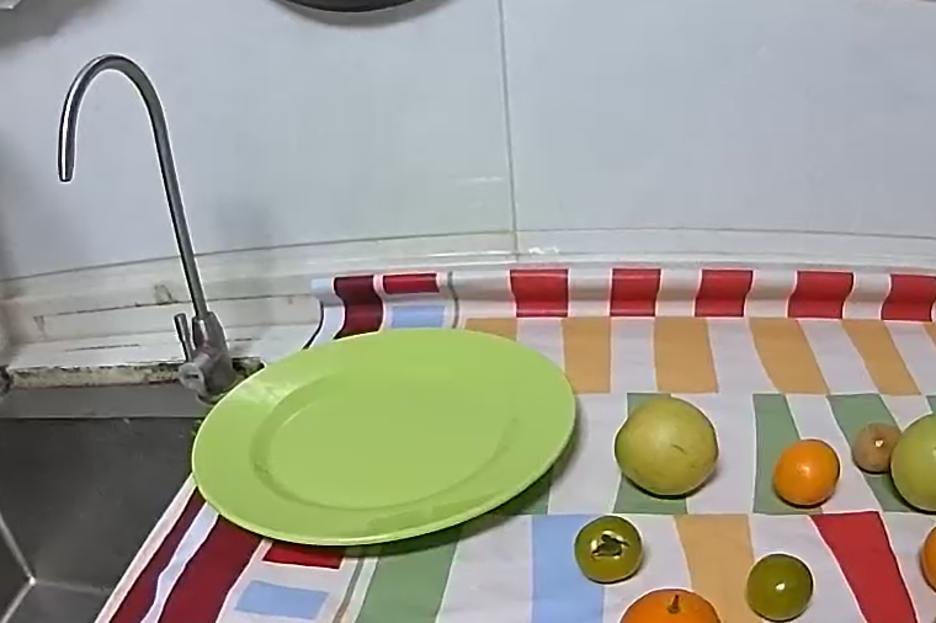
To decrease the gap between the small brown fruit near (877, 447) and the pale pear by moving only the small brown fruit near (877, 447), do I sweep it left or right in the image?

Left.

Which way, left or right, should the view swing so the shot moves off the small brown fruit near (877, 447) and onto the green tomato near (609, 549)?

Left.

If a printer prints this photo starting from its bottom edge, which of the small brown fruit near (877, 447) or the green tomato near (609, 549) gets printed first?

The green tomato.

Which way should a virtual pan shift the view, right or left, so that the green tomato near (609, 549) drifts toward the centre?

Right.

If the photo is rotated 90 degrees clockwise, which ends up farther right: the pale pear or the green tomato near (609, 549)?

The pale pear.

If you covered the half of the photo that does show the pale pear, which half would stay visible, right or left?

Left.

